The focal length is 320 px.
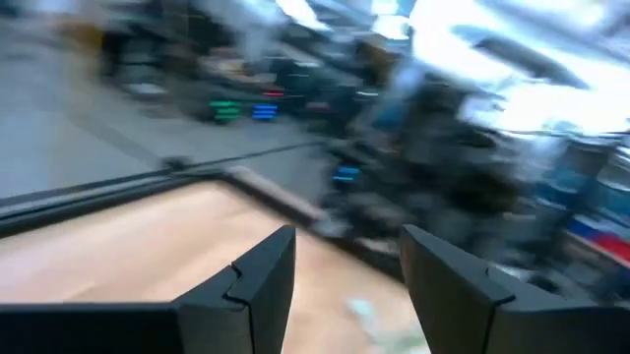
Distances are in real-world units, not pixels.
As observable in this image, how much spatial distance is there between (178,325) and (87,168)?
256.3 centimetres

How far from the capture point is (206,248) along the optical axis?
1.592 ft

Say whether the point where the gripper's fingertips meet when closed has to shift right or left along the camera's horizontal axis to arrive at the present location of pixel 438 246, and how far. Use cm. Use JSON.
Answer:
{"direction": "right", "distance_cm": 2.3}

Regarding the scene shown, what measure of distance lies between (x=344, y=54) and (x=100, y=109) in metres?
2.837

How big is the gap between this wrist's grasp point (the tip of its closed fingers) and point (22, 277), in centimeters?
36.4

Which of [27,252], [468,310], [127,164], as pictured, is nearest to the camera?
[468,310]

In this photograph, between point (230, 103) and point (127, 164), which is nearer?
point (127, 164)

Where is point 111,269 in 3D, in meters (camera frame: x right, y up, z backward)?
(-0.238, -0.103, -0.364)

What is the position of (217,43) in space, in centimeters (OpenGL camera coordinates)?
(-136.8, 185.8, -430.8)

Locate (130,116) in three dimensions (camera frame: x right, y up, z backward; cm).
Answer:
(-198.6, 67.7, -335.4)

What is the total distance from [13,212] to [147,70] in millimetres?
4594

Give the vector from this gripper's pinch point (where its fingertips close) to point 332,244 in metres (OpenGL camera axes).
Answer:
(0.022, -0.124, -0.603)

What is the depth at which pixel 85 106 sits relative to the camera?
3037 millimetres

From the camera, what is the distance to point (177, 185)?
62.1 cm

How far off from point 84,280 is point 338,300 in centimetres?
34.8

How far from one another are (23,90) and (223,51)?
227.9cm

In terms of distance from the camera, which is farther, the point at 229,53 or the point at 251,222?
the point at 229,53

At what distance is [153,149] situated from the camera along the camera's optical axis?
2860 mm

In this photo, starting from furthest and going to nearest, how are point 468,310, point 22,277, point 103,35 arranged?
point 103,35, point 22,277, point 468,310

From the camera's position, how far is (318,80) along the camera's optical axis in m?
4.281

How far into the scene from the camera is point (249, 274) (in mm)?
70

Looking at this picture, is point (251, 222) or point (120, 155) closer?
point (251, 222)

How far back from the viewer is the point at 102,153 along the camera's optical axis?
2378 mm

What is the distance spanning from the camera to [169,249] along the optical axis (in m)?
0.444

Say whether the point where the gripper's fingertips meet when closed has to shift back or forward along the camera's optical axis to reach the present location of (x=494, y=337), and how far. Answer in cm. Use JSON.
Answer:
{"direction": "back", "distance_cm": 5.1}

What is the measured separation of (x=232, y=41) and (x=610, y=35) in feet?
14.164

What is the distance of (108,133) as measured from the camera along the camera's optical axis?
9.000 feet
